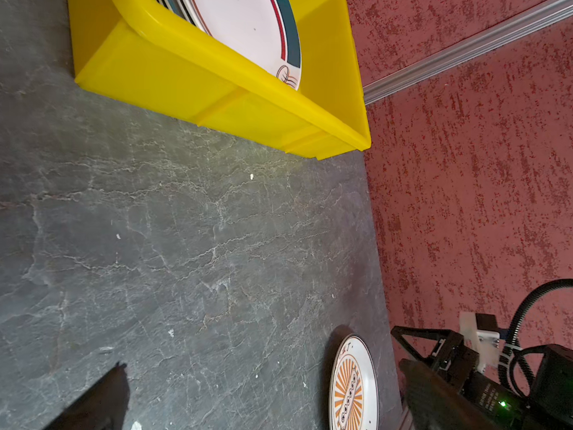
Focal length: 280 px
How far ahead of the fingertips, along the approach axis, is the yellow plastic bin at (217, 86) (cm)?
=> 16.2 centimetres.
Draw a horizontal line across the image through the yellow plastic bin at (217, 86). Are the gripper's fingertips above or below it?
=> Below.
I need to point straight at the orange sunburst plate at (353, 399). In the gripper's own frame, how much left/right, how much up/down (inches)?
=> Right: 5.2 inches, down: 13.4 inches.
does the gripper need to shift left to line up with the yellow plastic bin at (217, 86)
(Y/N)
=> Y.
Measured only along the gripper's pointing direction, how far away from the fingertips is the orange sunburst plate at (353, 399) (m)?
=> 0.207 metres.
